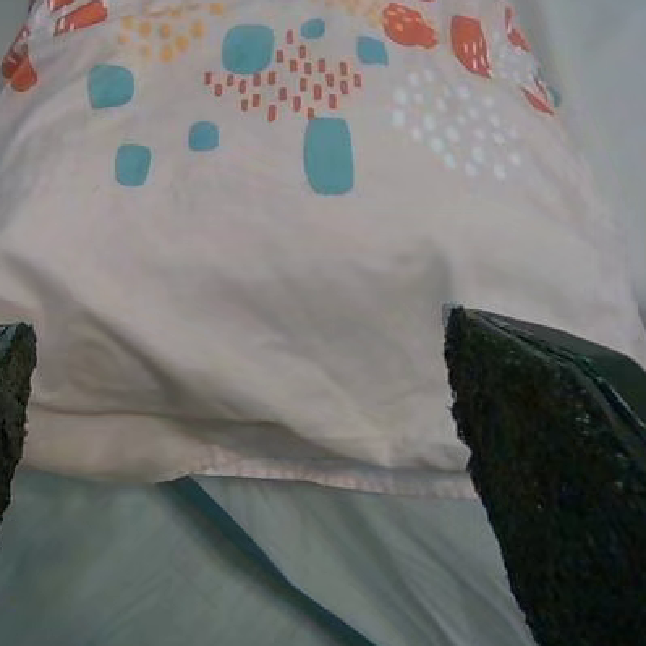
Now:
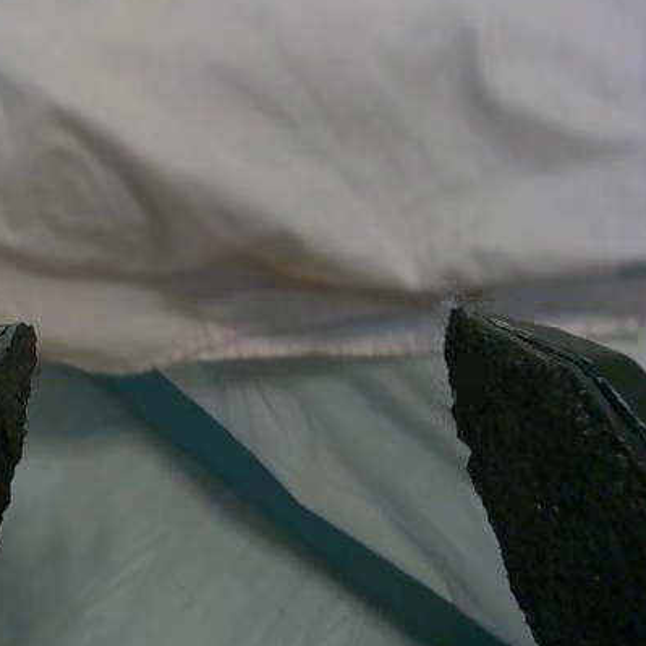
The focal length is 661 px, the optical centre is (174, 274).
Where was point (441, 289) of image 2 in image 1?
[410, 467]
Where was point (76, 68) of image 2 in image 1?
[106, 277]
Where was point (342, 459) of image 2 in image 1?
[329, 554]
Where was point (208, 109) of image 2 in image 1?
[216, 316]
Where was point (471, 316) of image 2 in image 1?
on the gripper
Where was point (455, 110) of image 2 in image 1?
[429, 326]
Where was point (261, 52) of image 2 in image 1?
[263, 273]
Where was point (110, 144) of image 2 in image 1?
[132, 342]
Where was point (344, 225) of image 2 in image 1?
[329, 413]
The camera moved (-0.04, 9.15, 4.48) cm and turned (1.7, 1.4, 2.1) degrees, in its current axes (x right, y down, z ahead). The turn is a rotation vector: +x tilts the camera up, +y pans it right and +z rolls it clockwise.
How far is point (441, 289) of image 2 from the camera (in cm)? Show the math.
Match in image 1: (410, 467)
Lens distortion: small
Corrected for the turn = (410, 467) rotated by (-1.7, -1.4, -2.1) degrees = (401, 478)
Disparity in y = 478 - 289 = 189 px
Pixels from centre = 478 - 274 = 204 px
Depth = (focal length · move down - pixels from centre · move ahead) / disparity = (661 · 9.15 - 204 · 4.48) / 189 = (6048.15 - 913.92) / 189 = 5134.23 / 189 = 27.2 cm
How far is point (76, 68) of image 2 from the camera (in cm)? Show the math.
Match in image 1: (106, 277)
Lens distortion: small
Corrected for the turn = (106, 277) rotated by (-1.7, -1.4, -2.1) degrees = (90, 299)
Disparity in y = 299 - 68 = 231 px
Pixels from centre = 299 - 274 = 25 px
Depth = (focal length · move down - pixels from centre · move ahead) / disparity = (661 · 9.15 - 25 · 4.48) / 231 = (6048.15 - 112) / 231 = 5936.15 / 231 = 25.7 cm
